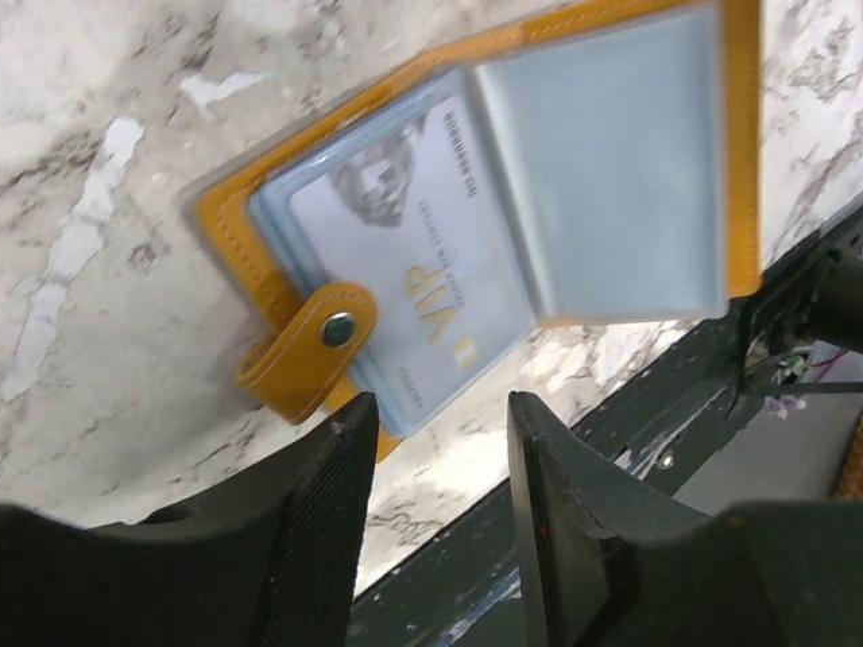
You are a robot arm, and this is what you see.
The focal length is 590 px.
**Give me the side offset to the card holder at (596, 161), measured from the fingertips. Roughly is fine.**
4 centimeters right

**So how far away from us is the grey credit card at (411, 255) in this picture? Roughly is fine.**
16 centimeters

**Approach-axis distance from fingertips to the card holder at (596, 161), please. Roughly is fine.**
6 centimeters

